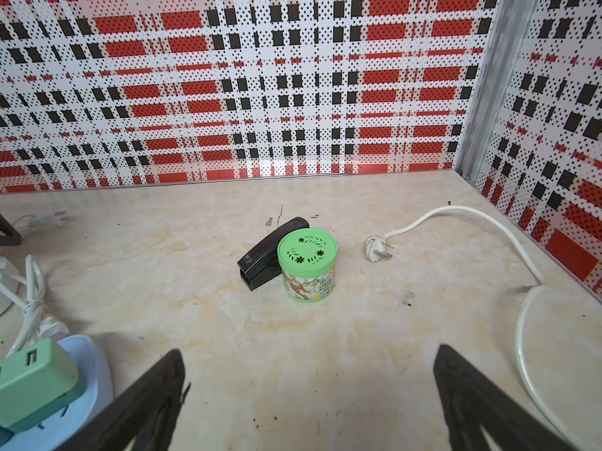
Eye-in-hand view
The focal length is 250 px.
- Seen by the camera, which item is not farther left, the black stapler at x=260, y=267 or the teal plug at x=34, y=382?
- The black stapler.
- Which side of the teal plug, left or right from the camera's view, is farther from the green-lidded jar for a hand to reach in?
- Left.
